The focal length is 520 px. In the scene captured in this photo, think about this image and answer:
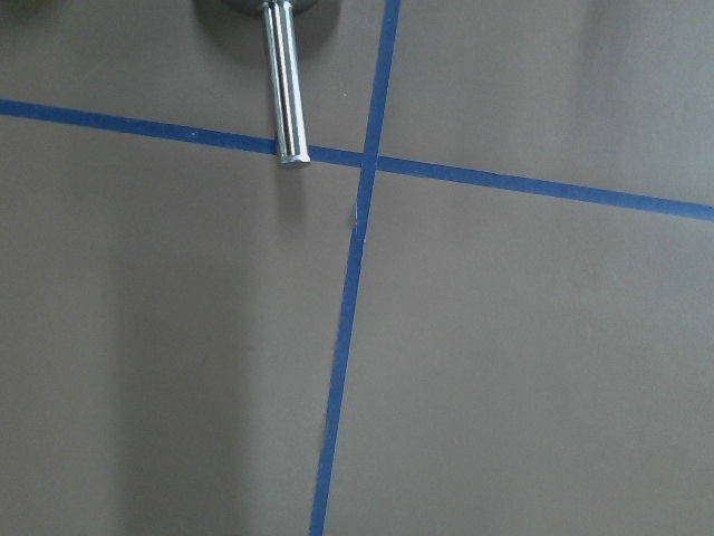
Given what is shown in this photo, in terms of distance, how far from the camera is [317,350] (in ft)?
1.182

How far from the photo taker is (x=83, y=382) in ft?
1.156

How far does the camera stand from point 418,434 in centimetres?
36.9

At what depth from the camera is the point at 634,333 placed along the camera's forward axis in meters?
0.373

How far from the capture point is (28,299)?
34.6 cm

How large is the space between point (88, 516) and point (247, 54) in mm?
336

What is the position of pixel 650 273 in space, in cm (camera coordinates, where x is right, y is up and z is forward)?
(21.0, -0.5, 37.0)

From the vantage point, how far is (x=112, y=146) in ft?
1.122

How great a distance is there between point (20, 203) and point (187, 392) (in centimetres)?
16.8

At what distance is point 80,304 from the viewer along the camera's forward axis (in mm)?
349

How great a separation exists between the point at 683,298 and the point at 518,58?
8.23 inches

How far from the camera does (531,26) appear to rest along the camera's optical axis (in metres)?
0.353

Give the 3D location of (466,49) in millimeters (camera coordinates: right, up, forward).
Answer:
(74, 147, 351)

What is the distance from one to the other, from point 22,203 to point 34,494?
0.200m

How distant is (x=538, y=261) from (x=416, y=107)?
0.137m

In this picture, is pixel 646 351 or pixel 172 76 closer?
pixel 172 76

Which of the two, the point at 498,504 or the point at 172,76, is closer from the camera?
the point at 172,76

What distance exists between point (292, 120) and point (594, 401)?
0.945ft

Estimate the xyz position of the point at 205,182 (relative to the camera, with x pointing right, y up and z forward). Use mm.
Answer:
(-103, 56, 347)

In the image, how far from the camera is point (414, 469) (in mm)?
370

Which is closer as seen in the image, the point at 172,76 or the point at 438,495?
the point at 172,76
